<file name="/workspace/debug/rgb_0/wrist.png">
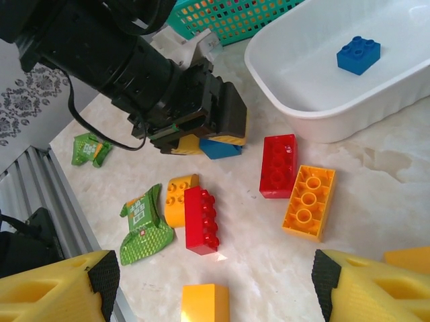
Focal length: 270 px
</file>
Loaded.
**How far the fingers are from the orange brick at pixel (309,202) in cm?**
16.8 centimeters

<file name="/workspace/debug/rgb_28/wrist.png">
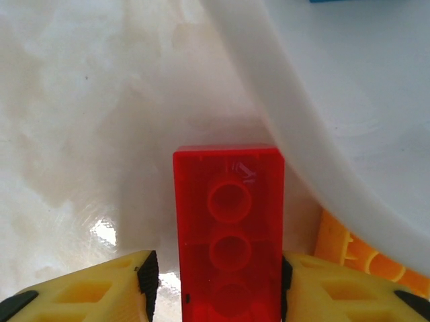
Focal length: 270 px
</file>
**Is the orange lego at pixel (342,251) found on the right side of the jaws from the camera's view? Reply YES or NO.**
YES

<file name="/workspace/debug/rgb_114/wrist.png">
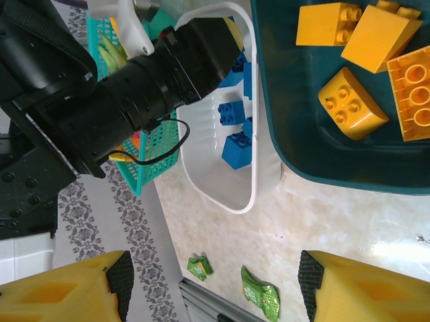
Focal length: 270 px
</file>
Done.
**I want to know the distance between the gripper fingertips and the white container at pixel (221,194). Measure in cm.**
29.2 centimeters

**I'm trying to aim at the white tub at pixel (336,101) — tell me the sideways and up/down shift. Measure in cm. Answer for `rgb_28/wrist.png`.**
right: 4.3 centimeters and up: 5.2 centimeters

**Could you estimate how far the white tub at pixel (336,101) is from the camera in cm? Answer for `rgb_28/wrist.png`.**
9.5 centimeters

